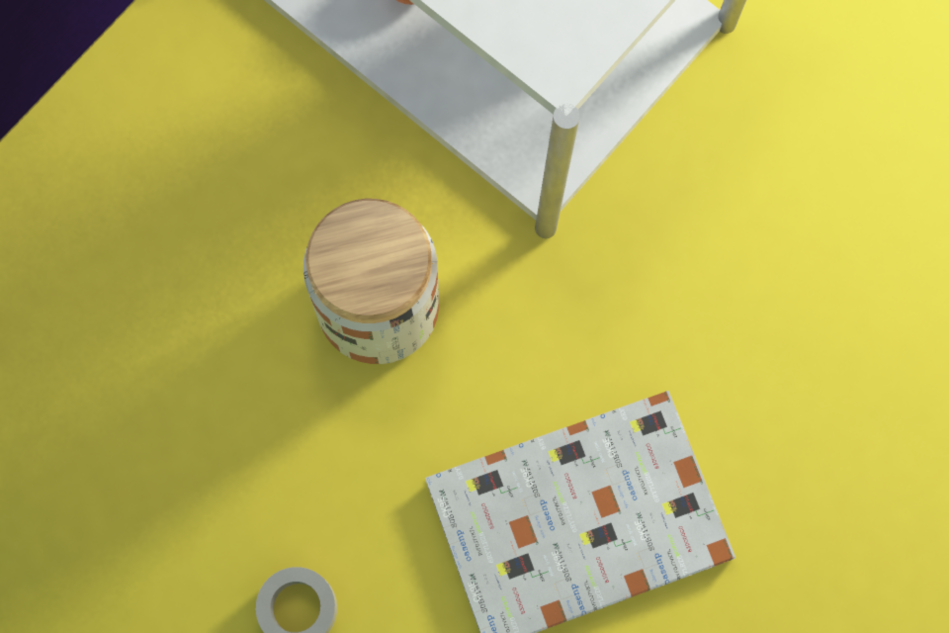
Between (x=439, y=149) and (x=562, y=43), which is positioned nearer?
(x=562, y=43)

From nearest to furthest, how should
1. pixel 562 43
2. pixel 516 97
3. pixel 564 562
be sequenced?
pixel 562 43 → pixel 564 562 → pixel 516 97

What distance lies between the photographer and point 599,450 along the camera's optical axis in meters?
1.007

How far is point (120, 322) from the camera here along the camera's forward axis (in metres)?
1.038

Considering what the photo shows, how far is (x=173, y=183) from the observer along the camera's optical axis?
3.488 ft

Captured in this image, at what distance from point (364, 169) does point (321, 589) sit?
0.953ft

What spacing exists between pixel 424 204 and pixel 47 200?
0.851ft

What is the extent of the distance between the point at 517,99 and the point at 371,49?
10.9 cm

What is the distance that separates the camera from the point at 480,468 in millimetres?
1003

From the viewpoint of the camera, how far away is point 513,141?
3.480ft

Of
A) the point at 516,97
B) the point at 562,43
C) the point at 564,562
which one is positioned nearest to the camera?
the point at 562,43

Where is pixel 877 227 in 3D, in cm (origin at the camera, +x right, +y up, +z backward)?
(27.8, 6.1, -106.1)

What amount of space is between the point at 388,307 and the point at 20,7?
0.931 m

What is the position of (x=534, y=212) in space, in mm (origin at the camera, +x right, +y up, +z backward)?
(41, 71, -1048)

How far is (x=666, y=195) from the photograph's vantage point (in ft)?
3.494

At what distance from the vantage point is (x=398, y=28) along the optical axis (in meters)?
1.080

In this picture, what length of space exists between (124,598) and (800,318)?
485mm

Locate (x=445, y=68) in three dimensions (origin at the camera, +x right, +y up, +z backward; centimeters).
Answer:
(-2.0, 17.3, -107.3)

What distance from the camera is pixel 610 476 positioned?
1.003 metres

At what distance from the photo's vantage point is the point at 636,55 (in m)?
1.077

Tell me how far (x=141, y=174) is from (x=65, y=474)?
21.2 centimetres

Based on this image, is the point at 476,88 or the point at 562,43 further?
the point at 476,88
